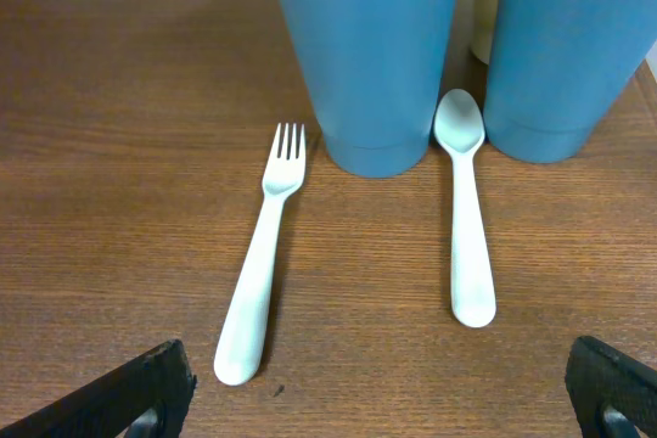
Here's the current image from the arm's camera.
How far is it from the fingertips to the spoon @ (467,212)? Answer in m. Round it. 0.14 m
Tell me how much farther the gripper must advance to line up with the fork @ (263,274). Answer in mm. 104 mm
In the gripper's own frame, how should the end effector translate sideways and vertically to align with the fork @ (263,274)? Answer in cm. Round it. left by 6 cm / down by 5 cm
